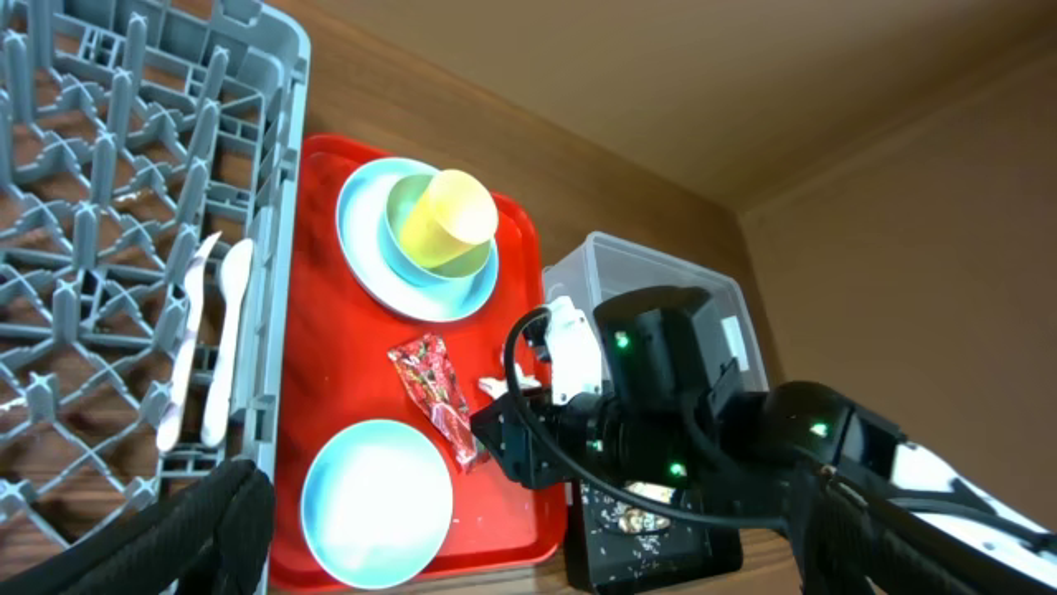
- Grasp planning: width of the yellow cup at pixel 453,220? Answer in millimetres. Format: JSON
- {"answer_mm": 62}
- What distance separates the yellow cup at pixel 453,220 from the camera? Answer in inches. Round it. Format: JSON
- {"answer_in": 19}
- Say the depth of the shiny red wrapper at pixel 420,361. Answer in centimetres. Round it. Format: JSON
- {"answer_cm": 50}
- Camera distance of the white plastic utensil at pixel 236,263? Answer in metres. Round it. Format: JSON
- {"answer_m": 0.40}
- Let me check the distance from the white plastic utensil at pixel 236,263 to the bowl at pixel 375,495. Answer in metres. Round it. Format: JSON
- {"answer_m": 0.21}
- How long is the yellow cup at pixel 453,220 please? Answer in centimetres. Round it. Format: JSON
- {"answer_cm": 10}
